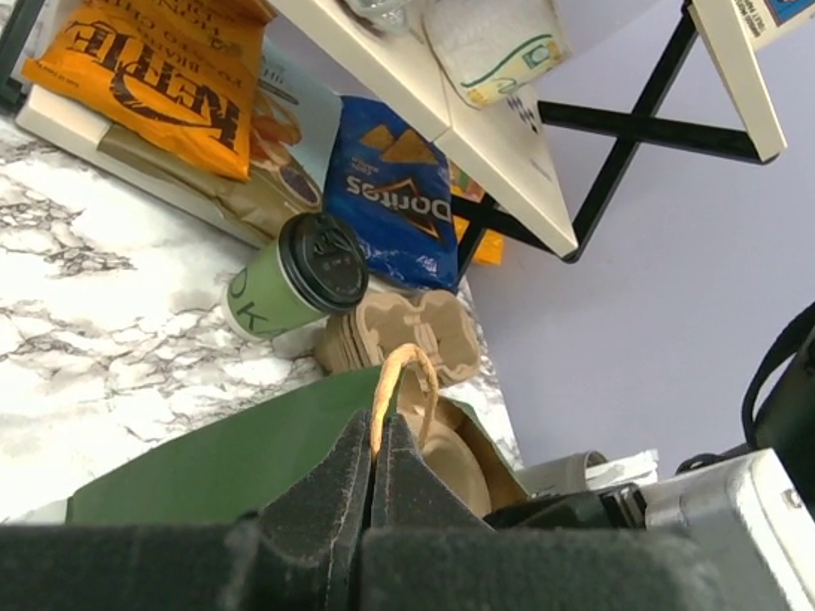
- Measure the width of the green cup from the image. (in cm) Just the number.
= 7.3
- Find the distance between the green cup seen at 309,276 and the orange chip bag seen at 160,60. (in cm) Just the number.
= 21.4
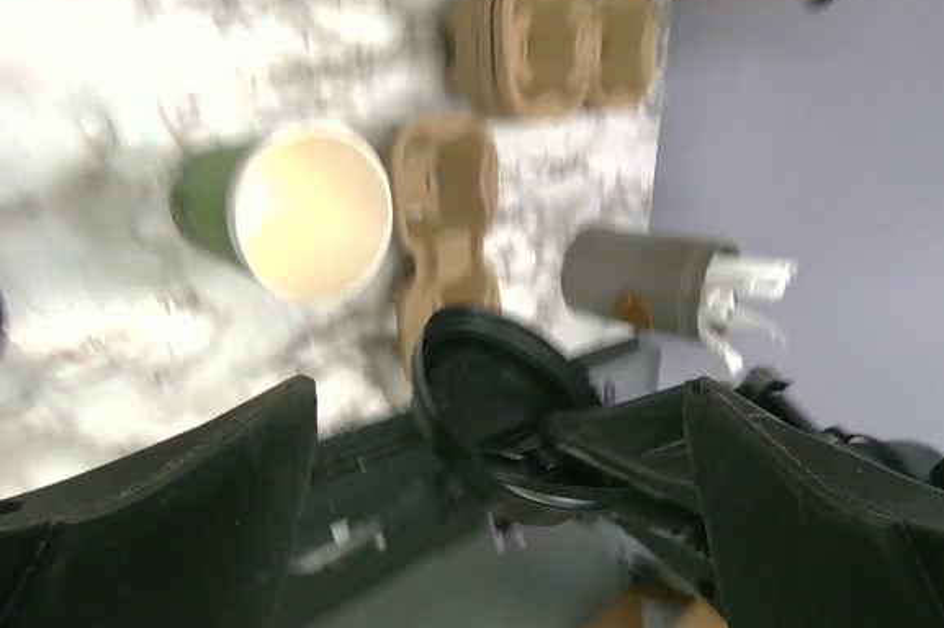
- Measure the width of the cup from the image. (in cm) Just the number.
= 7.8
